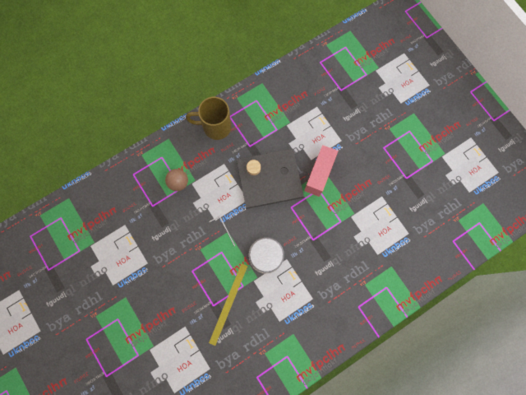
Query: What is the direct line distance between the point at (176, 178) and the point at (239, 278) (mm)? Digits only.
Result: 286
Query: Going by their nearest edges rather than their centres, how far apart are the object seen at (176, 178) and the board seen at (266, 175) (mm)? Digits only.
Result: 128
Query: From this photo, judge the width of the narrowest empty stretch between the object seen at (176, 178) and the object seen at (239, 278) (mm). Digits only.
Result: 234
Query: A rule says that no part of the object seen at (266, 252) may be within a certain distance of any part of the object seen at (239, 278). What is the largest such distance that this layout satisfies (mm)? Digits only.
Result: 9
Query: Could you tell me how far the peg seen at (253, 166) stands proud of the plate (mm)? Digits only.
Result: 18
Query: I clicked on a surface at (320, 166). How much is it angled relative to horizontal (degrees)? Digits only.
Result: 0
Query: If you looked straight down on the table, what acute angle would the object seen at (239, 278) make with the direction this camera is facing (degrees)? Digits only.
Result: 19
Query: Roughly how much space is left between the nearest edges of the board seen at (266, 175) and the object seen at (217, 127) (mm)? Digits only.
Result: 71
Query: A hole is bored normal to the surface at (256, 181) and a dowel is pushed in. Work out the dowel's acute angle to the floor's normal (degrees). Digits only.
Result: 0
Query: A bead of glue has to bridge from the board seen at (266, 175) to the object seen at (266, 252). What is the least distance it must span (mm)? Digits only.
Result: 83
